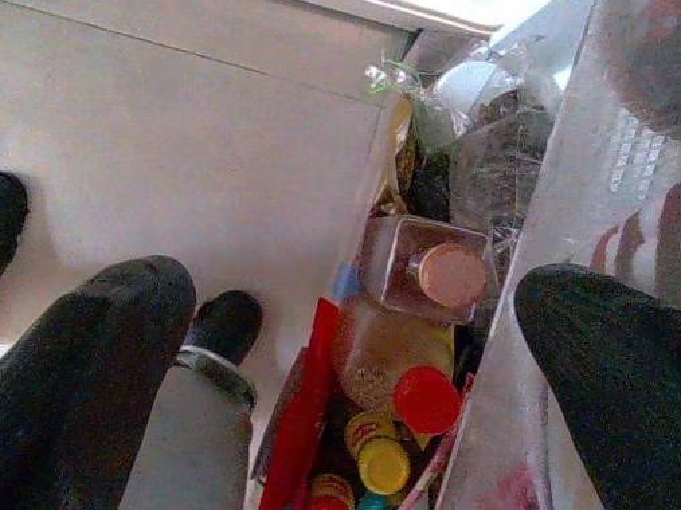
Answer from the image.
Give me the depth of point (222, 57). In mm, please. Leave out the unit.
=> 586
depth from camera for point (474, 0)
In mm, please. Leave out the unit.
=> 510
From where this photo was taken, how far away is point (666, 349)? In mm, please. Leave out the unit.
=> 71
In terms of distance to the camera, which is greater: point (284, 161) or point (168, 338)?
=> point (284, 161)
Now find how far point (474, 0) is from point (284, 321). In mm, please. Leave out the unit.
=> 400
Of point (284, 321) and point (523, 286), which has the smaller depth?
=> point (523, 286)
